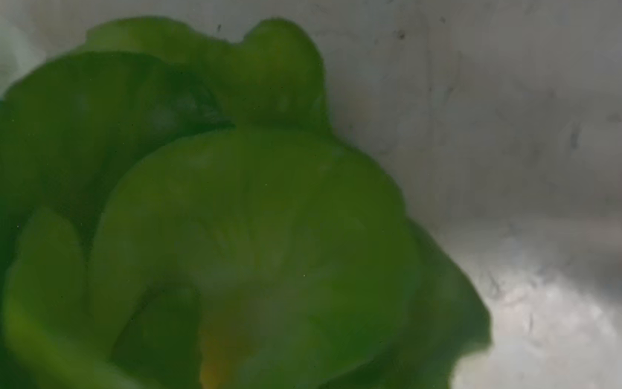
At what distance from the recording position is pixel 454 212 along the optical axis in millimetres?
128

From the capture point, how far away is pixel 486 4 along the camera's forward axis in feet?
0.349

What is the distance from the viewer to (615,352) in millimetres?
118

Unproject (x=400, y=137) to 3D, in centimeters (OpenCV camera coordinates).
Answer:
(2.0, -1.3, 12.9)

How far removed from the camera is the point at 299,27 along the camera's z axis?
0.431 feet

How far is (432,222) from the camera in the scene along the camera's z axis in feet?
0.435

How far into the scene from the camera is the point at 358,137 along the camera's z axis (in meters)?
0.136

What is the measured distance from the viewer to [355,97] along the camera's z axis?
0.132 m

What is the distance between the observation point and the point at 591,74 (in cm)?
10.2

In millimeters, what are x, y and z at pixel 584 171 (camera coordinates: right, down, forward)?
(50, -5, 109)

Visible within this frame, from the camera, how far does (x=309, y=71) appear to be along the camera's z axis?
0.420 ft
